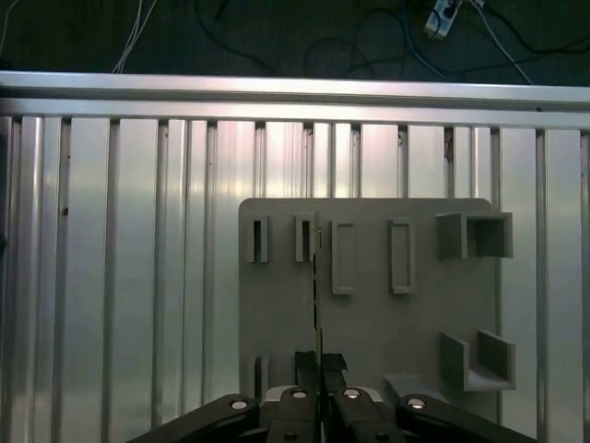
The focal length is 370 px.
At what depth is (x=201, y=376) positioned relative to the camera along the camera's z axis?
29.3cm

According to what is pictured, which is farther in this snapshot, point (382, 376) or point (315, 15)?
point (315, 15)

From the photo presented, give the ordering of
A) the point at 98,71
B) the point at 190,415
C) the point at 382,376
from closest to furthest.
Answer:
the point at 190,415, the point at 382,376, the point at 98,71

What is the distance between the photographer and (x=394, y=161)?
0.304 meters

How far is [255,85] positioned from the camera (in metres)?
0.302

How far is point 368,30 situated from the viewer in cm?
114.8

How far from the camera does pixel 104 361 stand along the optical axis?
0.291 m

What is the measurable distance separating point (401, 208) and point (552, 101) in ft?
0.537

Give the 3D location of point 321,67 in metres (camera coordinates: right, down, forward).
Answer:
(0.087, -0.496, 1.137)

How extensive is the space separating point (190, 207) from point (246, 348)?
122mm

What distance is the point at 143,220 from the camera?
296 mm

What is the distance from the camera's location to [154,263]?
295mm

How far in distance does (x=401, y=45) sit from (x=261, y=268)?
43.95 inches

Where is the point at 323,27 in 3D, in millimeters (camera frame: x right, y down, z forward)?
(93, -628, 1143)

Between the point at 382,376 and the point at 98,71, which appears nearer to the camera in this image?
the point at 382,376

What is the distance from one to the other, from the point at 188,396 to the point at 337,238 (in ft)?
0.572

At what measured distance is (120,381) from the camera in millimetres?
291

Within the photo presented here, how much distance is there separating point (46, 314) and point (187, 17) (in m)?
1.119

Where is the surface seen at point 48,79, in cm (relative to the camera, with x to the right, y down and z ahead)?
(-20.0, -12.0, 29.4)

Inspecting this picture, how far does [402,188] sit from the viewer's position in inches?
12.03

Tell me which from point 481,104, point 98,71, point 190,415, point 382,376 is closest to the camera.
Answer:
point 190,415

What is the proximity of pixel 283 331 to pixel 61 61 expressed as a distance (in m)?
1.256
